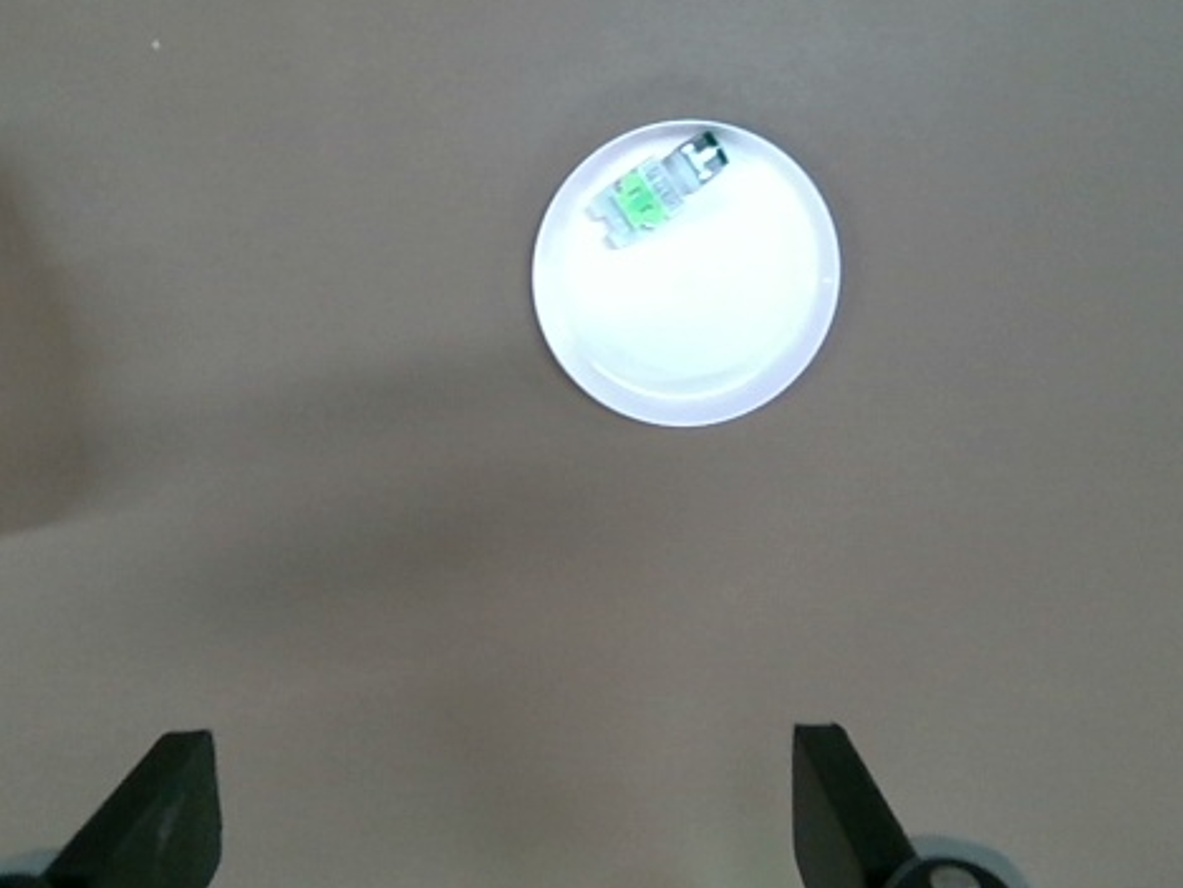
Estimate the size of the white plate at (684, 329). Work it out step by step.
Physical span ≈ 18.4 cm
Edges: (533, 273), (838, 273)
Apparent span = 838 - 533 = 305 px
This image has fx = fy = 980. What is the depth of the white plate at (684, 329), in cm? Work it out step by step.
Depth = focal length × physical span / apparent span = 980 × 18.4 / 305 = 59.1 cm
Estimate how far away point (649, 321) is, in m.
0.609
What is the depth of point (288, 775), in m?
0.680
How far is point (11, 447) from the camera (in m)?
0.638
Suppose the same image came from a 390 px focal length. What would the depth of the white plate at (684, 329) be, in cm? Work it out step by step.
Depth = focal length × physical span / apparent span = 390 × 18.4 / 305 = 23.5 cm
